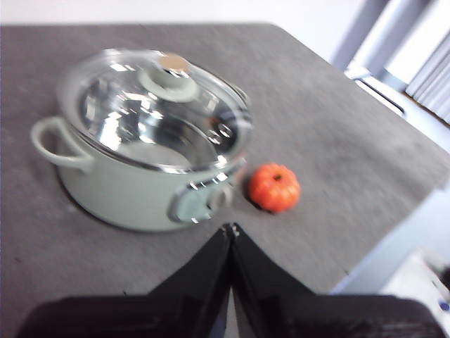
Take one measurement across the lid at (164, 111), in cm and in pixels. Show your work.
Physical size ≈ 23.3 cm
Edges: (59, 90), (250, 129)
Size in the image = √((250 − 59)² + (129 − 90)²) = 195 px
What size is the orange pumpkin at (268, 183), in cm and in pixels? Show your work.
Physical size ≈ 8.0 cm
Edges: (254, 173), (295, 203)
Size in the image = √((295 − 254)² + (203 − 173)²) = 51 px
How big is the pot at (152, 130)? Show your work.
Physical size ≈ 22.5 cm
Edges: (58, 94), (233, 187)
Size in the image = √((233 − 58)² + (187 − 94)²) = 198 px
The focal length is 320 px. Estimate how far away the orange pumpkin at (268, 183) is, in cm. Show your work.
Distance from the camera = focal length × physical size / size in the image = 320 × 8.0 / 51 = 50.2 cm
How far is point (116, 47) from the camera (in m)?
0.735
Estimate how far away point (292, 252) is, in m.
0.479
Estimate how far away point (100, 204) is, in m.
0.376
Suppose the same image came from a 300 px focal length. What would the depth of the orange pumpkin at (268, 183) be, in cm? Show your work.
Distance from the camera = focal length × physical size / size in the image = 300 × 8.0 / 51 = 47.1 cm
